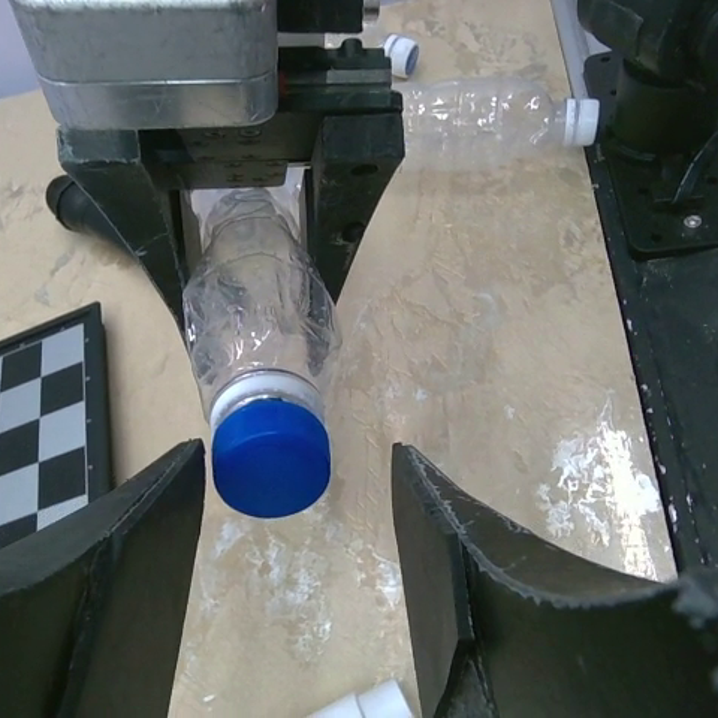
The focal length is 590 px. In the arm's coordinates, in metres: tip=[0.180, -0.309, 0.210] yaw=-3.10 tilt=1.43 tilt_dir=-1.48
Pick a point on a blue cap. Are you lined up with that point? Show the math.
Blue cap: pixel (269, 445)
Where the gripper would land, going straight down: (295, 459)
Offset right in the picture ≈ -0.002 m
Offset up in the picture ≈ -0.002 m
Picture right, in the arm's axes = (cos(yaw), sin(yaw)) = (cos(-3.10), sin(-3.10)) = (-0.999, -0.042)
Picture up, in the arm's axes = (-sin(yaw), cos(yaw)) = (0.042, -0.999)
Move = offset right × picture right + offset up × picture up = -0.002 × (-0.999, -0.042) + (-0.002) × (0.042, -0.999) = (0.002, 0.002) m
New position = tip + move = (0.180, -0.309) + (0.002, 0.002) = (0.182, -0.307) m
Length of the move = √(0.002² + 0.002²) = 0.003 m
Lined up (within 0.02 m)? 0.003 < 0.02, so yes
